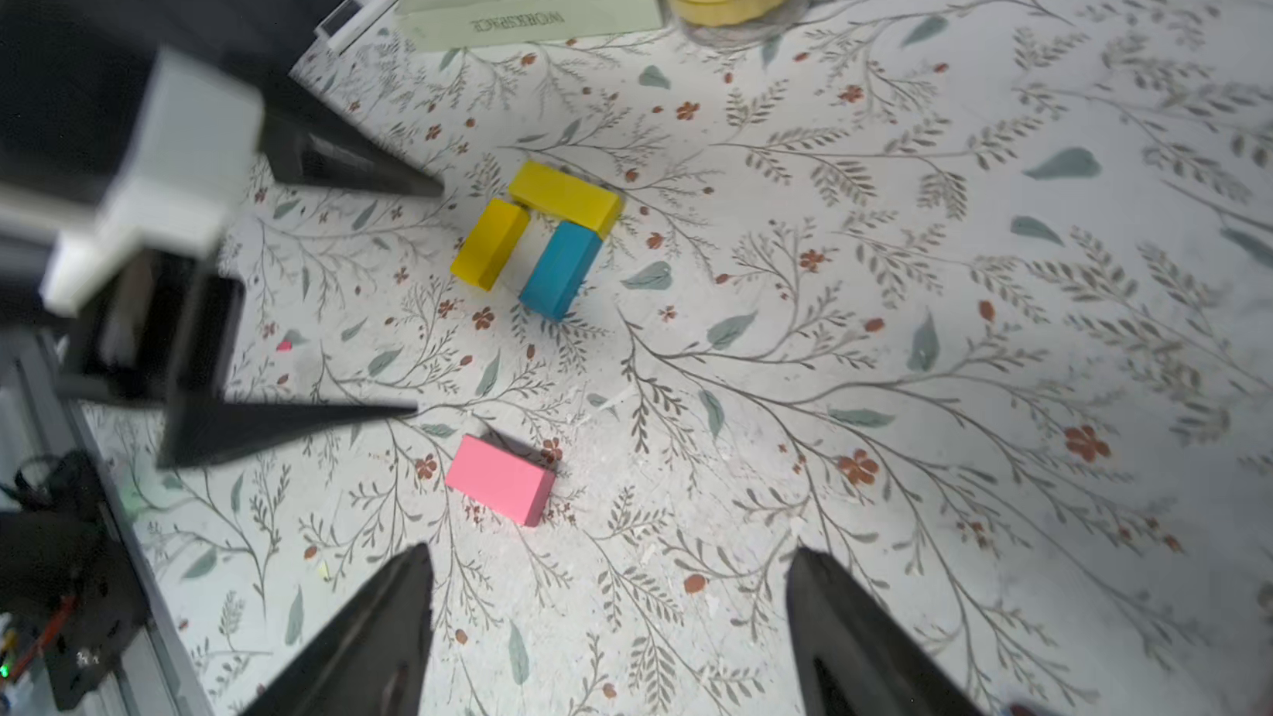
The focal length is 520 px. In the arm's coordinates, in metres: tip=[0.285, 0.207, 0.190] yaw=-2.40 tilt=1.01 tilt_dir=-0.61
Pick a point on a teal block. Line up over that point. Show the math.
Teal block: pixel (560, 268)
Where the gripper would land: (749, 591)
Error right in the image ~ -0.099 m
Error up in the image ~ 0.172 m
Image right, in the arm's axes = (cos(yaw), sin(yaw)) = (cos(-2.40), sin(-2.40)) = (-0.737, -0.675)
Image up, in the arm's axes = (-sin(yaw), cos(yaw)) = (0.675, -0.737)
Move = error right * image right + error up * image up = -0.099 * (-0.737, -0.675) + 0.172 * (0.675, -0.737) = (0.189, -0.060) m
Target = tip + move = (0.285, 0.207) + (0.189, -0.060) = (0.474, 0.147) m
Distance to move = sqrt(0.189**2 + (-0.060)**2) = 0.198 m
Lined up to begin with (within 0.02 m)? 0.198 >= 0.02, so no
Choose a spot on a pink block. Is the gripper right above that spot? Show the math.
Pink block: pixel (501, 479)
Where the gripper would land: (749, 591)
Error right in the image ~ -0.129 m
Error up in the image ~ 0.052 m
Image right, in the arm's axes = (cos(yaw), sin(yaw)) = (cos(-2.40), sin(-2.40)) = (-0.737, -0.675)
Image up, in the arm's axes = (-sin(yaw), cos(yaw)) = (0.675, -0.737)
Move = error right * image right + error up * image up = -0.129 * (-0.737, -0.675) + 0.052 * (0.675, -0.737) = (0.130, 0.049) m
Target = tip + move = (0.285, 0.207) + (0.130, 0.049) = (0.415, 0.256) m
Distance to move = sqrt(0.130**2 + 0.049**2) = 0.139 m
Lined up (within 0.02 m)? 0.139 >= 0.02, so no
